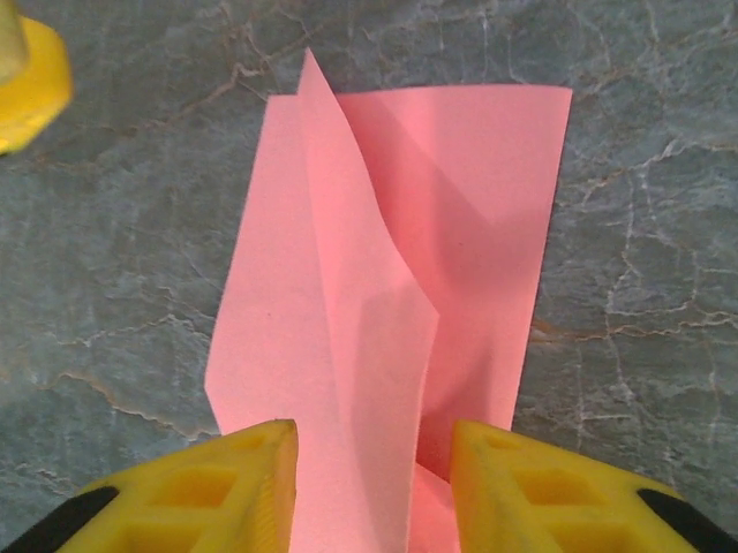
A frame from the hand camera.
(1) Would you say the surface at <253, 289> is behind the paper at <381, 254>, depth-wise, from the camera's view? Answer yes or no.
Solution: Yes.
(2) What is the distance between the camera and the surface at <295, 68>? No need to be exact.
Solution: 15 cm.
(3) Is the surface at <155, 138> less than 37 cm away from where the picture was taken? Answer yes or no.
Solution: Yes.
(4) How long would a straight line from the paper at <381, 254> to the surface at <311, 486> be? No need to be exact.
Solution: 7 cm.
